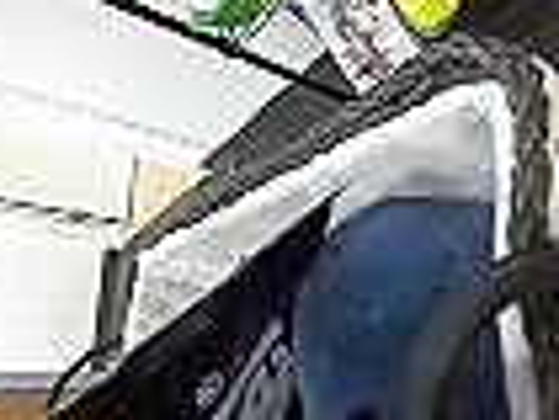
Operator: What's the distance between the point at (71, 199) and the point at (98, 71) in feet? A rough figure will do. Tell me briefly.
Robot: Around 5 ft, point to point.
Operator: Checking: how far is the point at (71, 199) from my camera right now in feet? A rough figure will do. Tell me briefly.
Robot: Estimated at 9 ft.
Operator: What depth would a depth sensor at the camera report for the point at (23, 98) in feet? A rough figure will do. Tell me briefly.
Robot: About 5 ft from the camera.
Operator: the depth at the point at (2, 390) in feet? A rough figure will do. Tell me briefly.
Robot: Around 4 ft.
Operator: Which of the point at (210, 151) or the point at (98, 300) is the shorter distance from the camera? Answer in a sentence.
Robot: That's the point at (210, 151).
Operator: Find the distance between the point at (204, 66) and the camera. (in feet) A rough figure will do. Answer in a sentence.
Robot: It's 5 ft away.
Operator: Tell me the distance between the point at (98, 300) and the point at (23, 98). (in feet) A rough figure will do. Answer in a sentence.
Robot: It comes to 5 ft.
